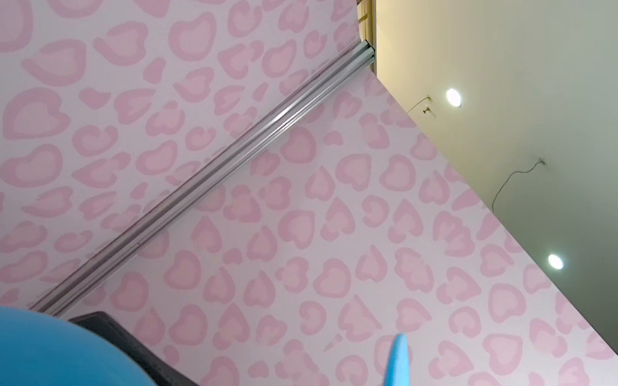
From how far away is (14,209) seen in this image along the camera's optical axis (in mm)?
647

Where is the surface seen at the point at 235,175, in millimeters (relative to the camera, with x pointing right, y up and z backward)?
(-138, 25, -874)

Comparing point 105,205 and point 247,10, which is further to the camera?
point 105,205

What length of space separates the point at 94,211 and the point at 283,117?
36.1 centimetres

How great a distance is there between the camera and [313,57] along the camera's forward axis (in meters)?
0.839

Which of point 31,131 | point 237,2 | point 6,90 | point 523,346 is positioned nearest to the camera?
point 6,90

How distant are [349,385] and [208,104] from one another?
0.512 metres

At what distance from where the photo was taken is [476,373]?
70.1 cm

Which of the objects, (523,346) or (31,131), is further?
(523,346)

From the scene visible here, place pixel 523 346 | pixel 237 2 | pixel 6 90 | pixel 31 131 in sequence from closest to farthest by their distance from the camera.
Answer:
1. pixel 6 90
2. pixel 31 131
3. pixel 237 2
4. pixel 523 346

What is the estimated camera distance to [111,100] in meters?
0.630

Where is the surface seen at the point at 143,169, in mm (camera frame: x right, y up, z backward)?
(-266, 29, -757)

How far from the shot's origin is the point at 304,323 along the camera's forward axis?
0.774 meters

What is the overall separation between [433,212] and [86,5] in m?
0.591

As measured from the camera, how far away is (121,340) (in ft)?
0.577

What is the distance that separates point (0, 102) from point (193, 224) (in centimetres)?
37.1

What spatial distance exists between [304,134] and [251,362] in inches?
16.70

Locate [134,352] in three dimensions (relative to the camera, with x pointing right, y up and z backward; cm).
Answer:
(-7.0, -6.2, -17.7)

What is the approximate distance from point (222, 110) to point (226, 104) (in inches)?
0.50

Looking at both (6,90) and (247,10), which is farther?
(247,10)

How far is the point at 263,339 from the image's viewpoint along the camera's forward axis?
77.6 cm

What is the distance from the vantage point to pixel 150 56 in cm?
62.1

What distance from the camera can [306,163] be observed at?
861 millimetres
